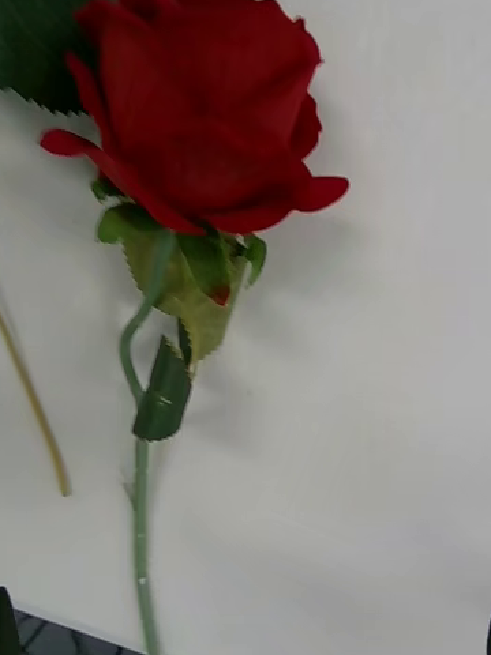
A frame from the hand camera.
Estimate how far from the lens the spot at (392, 440) is. Give it in mm. Leave out the unit. -> 230
How much distance separates the camera from the spot at (228, 219) (mm)? Leave out the unit. -> 152
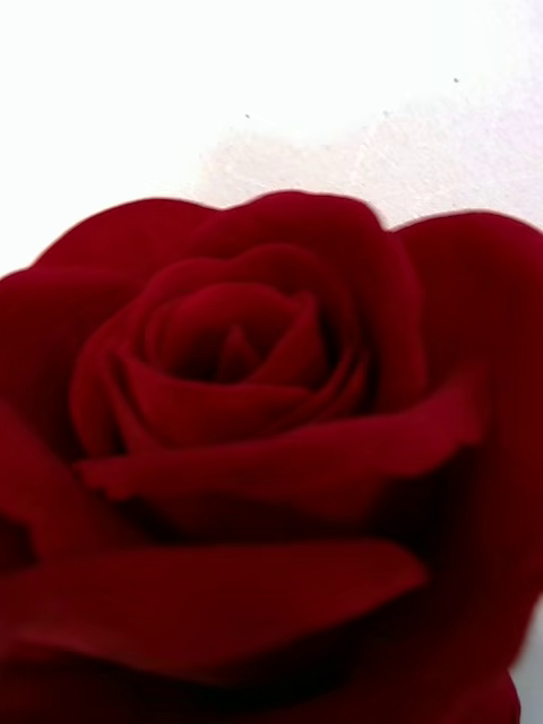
Estimate how far from the lens the spot at (446, 16) is. Give it in mm. Leave out the unit. -> 72
How much distance separates the camera from the spot at (263, 49) (mm)? Leave out the unit. -> 76
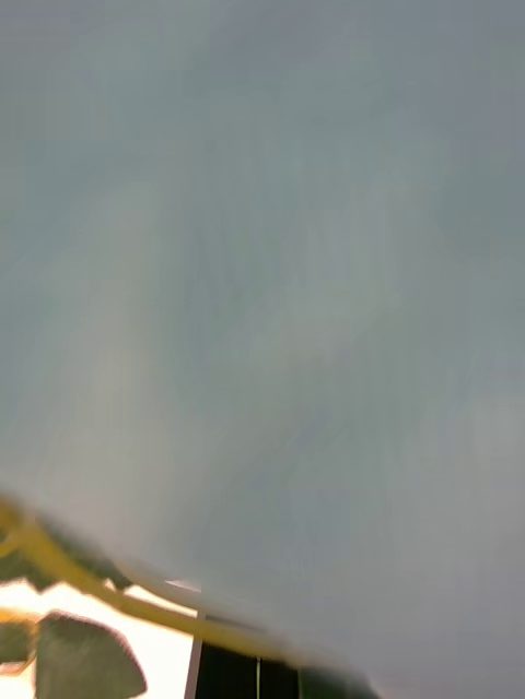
Estimate how far from the lens the spot at (150, 697) is. Give it in mm. Leave out the unit. -> 191
